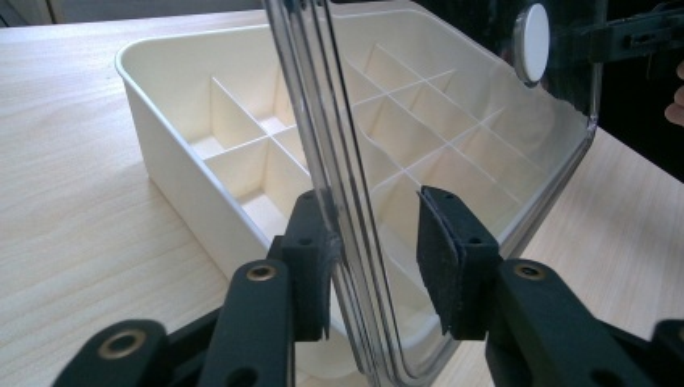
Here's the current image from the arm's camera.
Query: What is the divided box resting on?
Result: The divided box is on a light wood-grain table.
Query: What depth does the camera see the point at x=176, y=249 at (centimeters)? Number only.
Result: 19.7
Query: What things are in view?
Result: A box with compartments, a clear plastic lid-like piece with a round knob, black grippers, a table and part of a hand are in view.
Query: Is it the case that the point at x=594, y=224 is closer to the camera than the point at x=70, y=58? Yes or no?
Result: No
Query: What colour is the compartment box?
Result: Cream
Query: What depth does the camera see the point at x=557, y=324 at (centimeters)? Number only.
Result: 5.5
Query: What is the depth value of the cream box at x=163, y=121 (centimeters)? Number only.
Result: 15.6
